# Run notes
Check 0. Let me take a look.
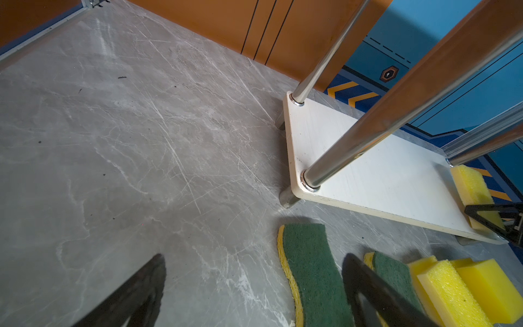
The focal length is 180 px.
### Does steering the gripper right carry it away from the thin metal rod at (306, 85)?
Nope.

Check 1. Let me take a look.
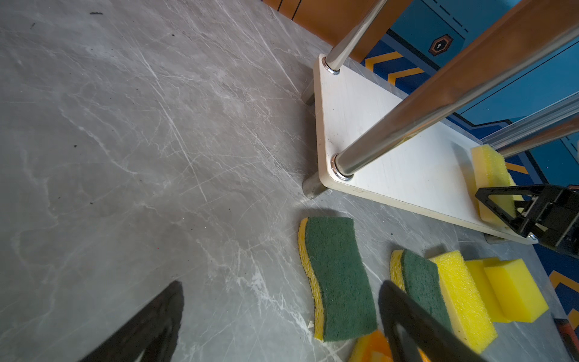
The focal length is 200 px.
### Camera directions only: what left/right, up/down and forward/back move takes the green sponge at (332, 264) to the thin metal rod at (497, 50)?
0.065 metres right / 0.151 metres up / 0.104 metres back.

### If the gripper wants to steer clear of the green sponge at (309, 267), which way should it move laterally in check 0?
Left.

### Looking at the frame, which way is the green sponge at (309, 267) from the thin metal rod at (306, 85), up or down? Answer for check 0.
Down.

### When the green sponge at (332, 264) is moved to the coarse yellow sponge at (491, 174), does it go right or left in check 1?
Right.

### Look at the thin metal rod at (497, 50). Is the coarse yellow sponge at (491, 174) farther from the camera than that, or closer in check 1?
Farther.

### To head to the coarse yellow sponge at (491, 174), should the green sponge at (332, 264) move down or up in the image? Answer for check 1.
Up.

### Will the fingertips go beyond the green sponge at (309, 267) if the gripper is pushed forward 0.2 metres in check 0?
Yep.

